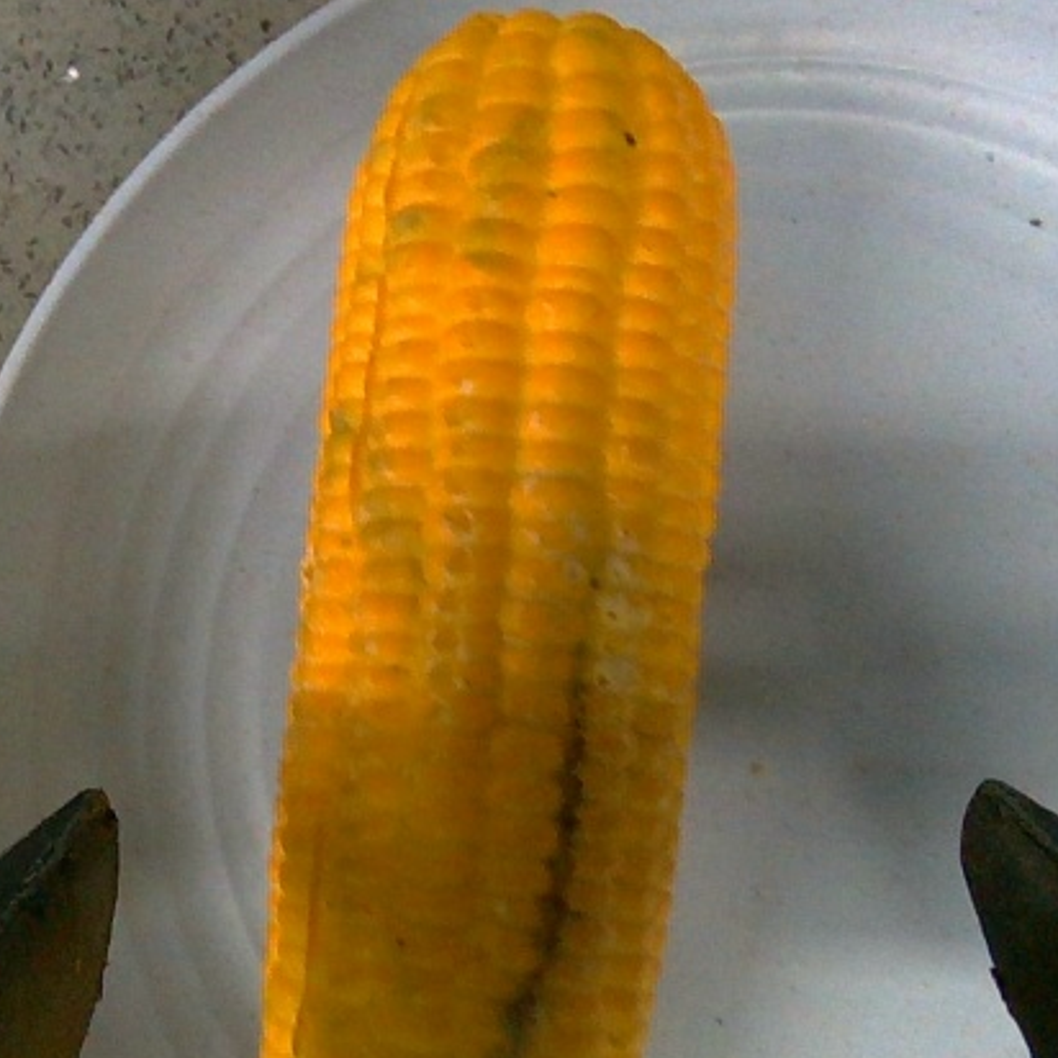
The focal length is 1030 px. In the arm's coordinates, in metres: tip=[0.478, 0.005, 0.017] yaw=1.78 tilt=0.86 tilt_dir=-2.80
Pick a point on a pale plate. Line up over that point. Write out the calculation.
Pale plate: pixel (918, 473)
Spot straight below the gripper: (532, 814)
Offset right in the picture ≈ 0.053 m
Offset up in the picture ≈ 0.051 m
Picture right, in the arm's axes = (cos(yaw), sin(yaw)) = (cos(1.78), sin(1.78)) = (-0.208, 0.978)
Picture up, in the arm's axes = (-sin(yaw), cos(yaw)) = (-0.978, -0.208)
Move = offset right × picture right + offset up × picture up = 0.053 × (-0.208, 0.978) + 0.051 × (-0.978, -0.208) = (-0.061, 0.041) m
Goal = tip + move = (0.478, 0.005) + (-0.061, 0.041) = (0.417, 0.046) m
Distance to move = √((-0.061)² + 0.041²) = 0.073 m
Already lined up (within 0.02 m)? 0.073 ≥ 0.02, so no
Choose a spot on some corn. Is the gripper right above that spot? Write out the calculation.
Corn: pixel (517, 622)
Spot straight below the gripper: (532, 814)
Offset right in the picture ≈ -0.001 m
Offset up in the picture ≈ 0.018 m
Picture right, in the arm's axes = (cos(yaw), sin(yaw)) = (cos(1.78), sin(1.78)) = (-0.208, 0.978)
Picture up, in the arm's axes = (-sin(yaw), cos(yaw)) = (-0.978, -0.208)
Move = offset right × picture right + offset up × picture up = -0.001 × (-0.208, 0.978) + 0.018 × (-0.978, -0.208) = (-0.017, -0.005) m
Goal = tip + move = (0.478, 0.005) + (-0.017, -0.005) = (0.461, 0.000) m
Distance to move = √((-0.017)² + (-0.005)²) = 0.018 m
Lined up (within 0.02 m)? 0.018 < 0.02, so yes
